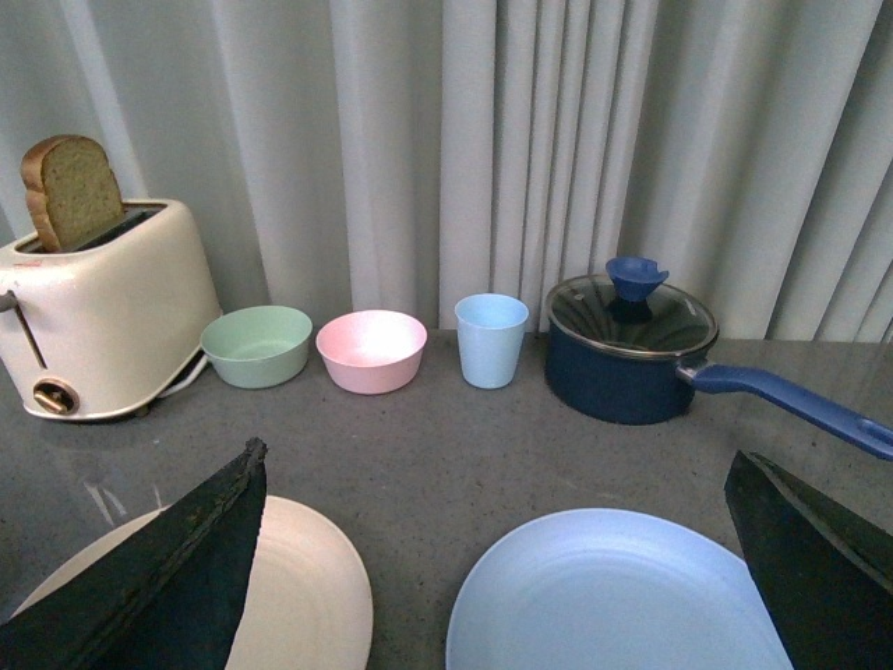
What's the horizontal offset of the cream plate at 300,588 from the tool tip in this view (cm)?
10.6 cm left
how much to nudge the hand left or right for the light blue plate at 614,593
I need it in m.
0.105 m right
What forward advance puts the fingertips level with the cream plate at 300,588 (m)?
0.160 m
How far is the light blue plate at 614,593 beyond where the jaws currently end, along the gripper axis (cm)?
16.4 cm
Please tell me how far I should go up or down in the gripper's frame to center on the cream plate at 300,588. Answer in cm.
25.6 cm down
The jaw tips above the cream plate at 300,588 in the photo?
yes
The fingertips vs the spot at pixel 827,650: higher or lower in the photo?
higher
